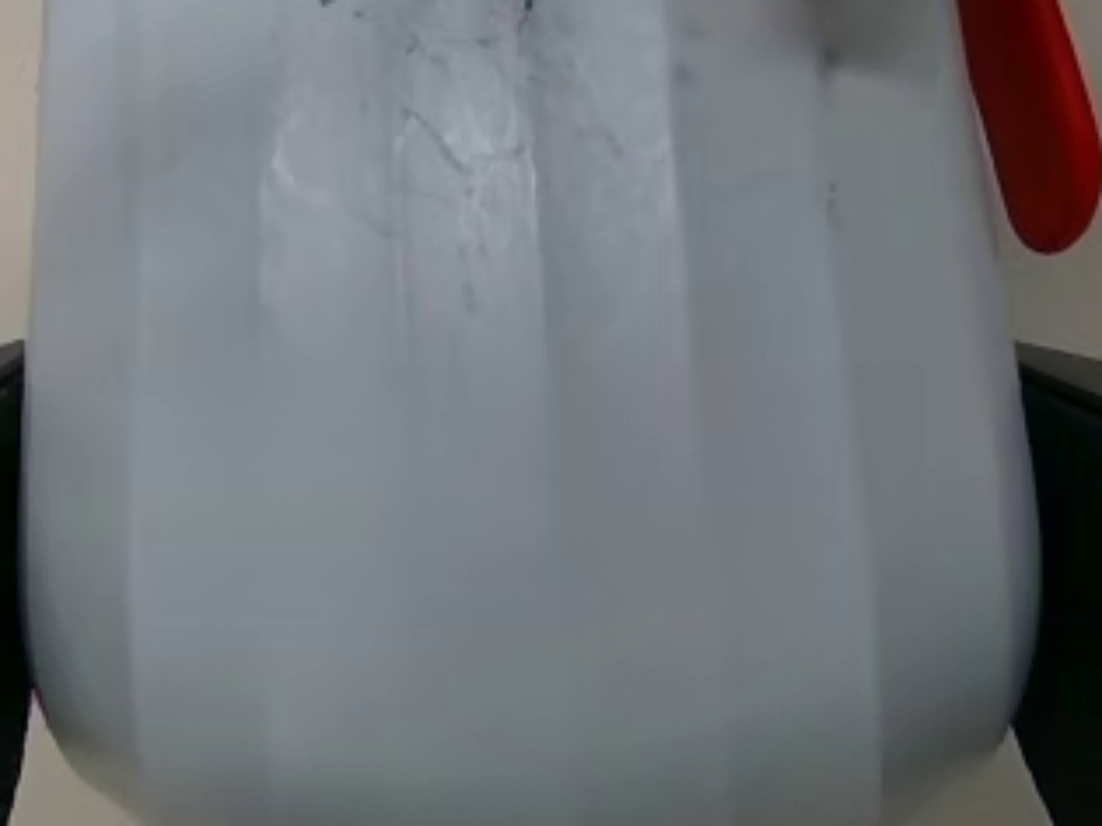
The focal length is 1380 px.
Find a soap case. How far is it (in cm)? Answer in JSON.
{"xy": [519, 344], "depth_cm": 7.4}
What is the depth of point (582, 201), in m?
0.076
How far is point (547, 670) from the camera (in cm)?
7.2
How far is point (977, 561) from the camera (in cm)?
7.2
